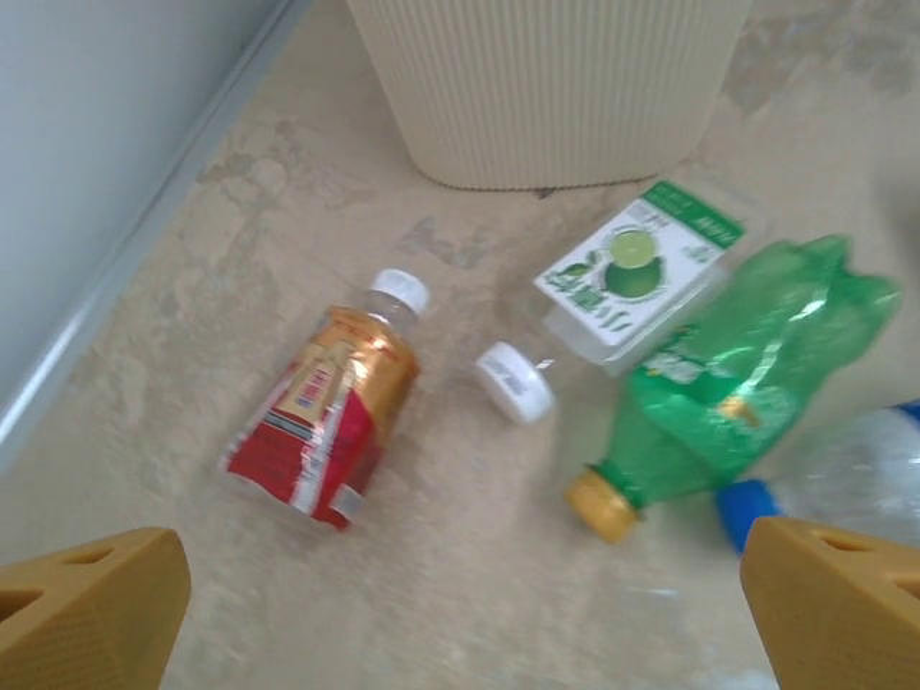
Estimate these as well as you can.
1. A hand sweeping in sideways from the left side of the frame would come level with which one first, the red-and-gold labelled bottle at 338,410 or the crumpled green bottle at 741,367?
The red-and-gold labelled bottle
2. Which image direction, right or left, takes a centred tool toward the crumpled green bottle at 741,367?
Right
